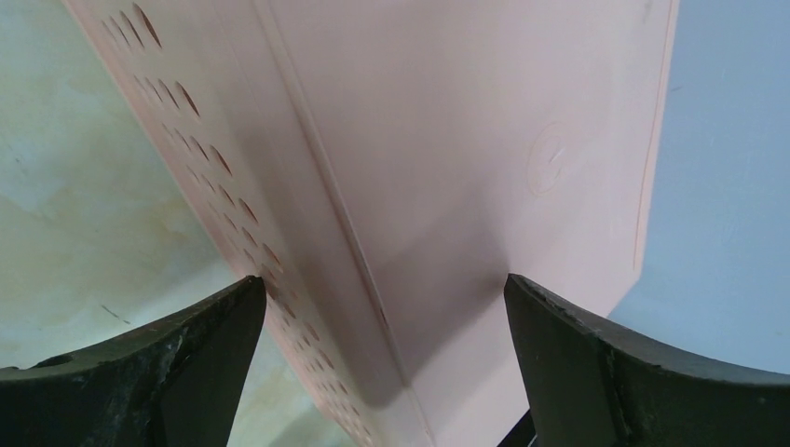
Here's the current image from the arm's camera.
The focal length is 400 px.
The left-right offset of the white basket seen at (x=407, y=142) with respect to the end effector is 0.007 m to the right.
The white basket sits 0.106 m from the camera.
